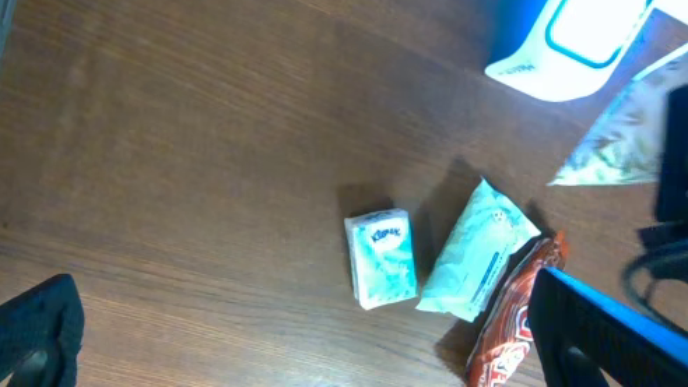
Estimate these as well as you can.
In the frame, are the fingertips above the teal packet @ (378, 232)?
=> No.
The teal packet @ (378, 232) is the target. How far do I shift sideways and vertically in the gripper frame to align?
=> Right 2.3 inches, then down 6.5 inches.
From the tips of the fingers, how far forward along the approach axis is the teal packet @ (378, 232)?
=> 9.3 inches.
